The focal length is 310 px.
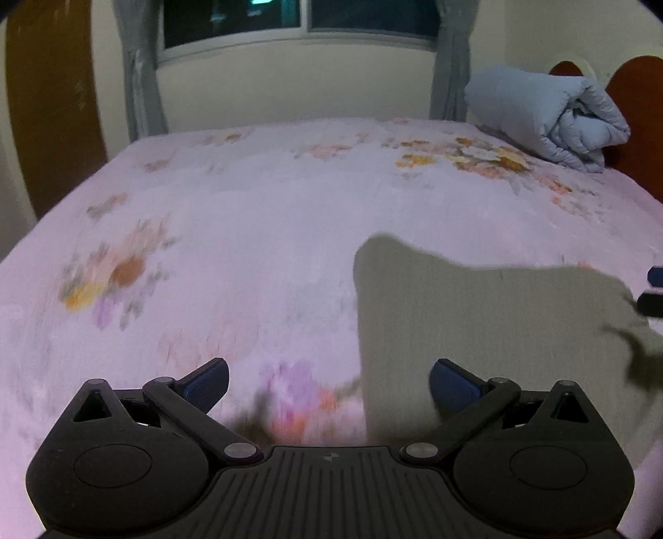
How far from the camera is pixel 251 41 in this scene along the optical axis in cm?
121.7

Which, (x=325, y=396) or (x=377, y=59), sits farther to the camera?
(x=377, y=59)

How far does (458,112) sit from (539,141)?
92.2 centimetres

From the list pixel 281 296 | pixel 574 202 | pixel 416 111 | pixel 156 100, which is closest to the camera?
pixel 281 296

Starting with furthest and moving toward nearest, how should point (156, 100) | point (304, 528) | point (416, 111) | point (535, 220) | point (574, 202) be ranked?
point (416, 111) → point (156, 100) → point (574, 202) → point (535, 220) → point (304, 528)

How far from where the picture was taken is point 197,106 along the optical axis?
53.19 inches

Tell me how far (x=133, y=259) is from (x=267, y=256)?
0.202m

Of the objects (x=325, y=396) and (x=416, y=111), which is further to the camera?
(x=416, y=111)

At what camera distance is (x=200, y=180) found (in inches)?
22.79

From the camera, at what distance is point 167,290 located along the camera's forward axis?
1.027 feet

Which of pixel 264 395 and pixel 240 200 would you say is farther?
pixel 240 200

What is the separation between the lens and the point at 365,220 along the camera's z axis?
414 millimetres

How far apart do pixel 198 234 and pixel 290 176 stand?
0.229 m

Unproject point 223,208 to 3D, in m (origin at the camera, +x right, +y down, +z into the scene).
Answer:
(-0.169, -0.125, 0.459)

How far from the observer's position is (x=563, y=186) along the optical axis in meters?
0.591

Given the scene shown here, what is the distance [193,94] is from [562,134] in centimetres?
169.7

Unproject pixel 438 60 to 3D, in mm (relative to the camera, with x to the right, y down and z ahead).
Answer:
(616, -1304, 1343)

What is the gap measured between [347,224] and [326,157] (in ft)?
1.020

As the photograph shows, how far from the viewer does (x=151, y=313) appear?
0.284 metres

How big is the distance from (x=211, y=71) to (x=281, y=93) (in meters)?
0.410

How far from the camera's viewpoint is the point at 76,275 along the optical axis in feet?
1.116

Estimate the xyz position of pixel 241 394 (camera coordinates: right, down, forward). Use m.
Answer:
(-0.065, 0.077, 0.210)

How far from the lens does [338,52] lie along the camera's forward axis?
1303 mm
